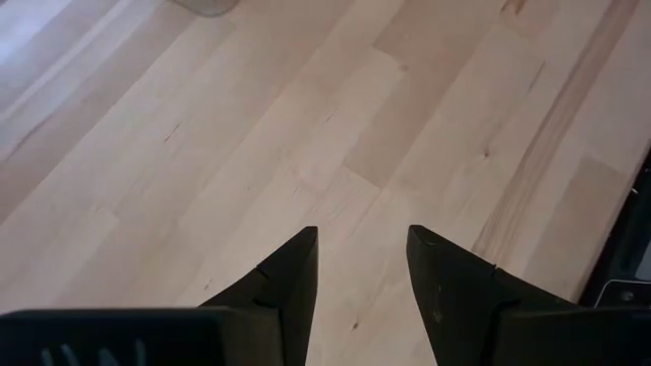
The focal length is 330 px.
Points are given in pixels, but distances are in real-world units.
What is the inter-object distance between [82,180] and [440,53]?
389 millimetres

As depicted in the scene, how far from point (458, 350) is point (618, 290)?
0.28 meters

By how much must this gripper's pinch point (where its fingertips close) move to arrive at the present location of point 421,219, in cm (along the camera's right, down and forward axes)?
(7.5, 1.1, 19.1)

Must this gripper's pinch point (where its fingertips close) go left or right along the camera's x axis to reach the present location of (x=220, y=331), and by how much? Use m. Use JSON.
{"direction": "left", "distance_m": 0.022}

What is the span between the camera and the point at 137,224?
1.009ft

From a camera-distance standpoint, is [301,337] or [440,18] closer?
[301,337]

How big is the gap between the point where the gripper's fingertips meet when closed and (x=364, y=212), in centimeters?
19.6

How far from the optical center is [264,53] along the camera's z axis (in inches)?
14.05

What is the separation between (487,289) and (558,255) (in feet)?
0.93

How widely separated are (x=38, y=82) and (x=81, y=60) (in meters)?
0.05

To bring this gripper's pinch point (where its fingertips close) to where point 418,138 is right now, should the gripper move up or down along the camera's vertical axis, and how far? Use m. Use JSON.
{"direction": "up", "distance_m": 0.066}

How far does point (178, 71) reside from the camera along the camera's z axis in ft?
1.16

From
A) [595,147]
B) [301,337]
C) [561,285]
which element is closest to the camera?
[301,337]

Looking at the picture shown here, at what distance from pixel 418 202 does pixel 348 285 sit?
99mm

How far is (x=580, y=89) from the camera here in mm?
333

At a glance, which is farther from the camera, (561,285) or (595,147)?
(595,147)

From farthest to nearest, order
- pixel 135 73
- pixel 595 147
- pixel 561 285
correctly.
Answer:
pixel 135 73 > pixel 595 147 > pixel 561 285

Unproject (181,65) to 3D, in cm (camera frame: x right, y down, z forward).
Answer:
(-16.0, -13.2, 35.6)

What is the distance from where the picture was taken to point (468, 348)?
0.06 m

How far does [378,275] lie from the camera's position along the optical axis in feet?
0.94

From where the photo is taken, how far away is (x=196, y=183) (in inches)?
12.48

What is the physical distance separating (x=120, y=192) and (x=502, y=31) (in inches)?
16.98

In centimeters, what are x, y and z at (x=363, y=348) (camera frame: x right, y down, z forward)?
(2.9, 13.4, 27.1)

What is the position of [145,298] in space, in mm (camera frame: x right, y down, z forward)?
(-161, 98, 288)

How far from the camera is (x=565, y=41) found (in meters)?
0.35

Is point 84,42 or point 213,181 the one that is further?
point 84,42

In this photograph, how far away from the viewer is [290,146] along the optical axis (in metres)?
0.33
